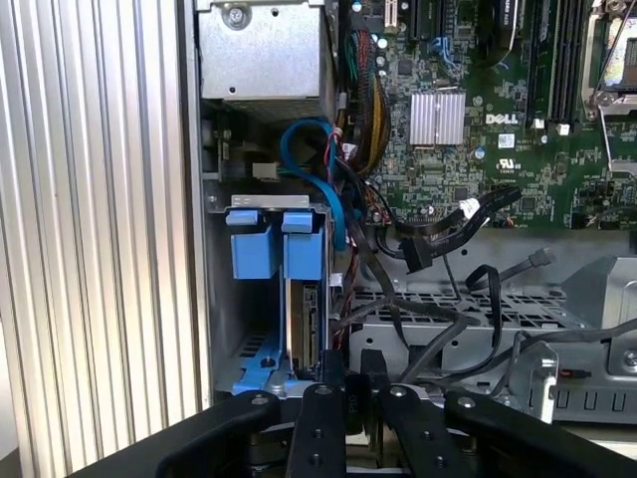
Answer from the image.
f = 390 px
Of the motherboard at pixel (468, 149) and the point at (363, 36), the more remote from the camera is the motherboard at pixel (468, 149).
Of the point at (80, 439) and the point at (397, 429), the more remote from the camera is the point at (80, 439).
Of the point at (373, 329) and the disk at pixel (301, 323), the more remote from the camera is the point at (373, 329).
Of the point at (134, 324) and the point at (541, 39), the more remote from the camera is the point at (134, 324).
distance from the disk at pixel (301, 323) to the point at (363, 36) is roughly 0.191 m
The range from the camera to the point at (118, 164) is 0.389 m.
